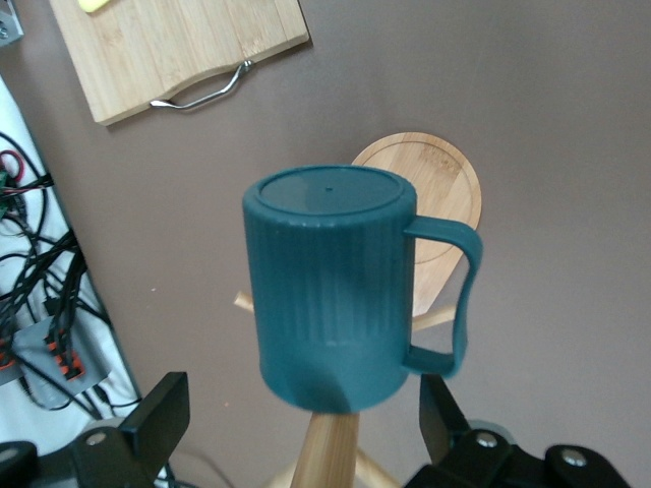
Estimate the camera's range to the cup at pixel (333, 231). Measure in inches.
5.8 in

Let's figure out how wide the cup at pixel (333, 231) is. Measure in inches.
4.3 in

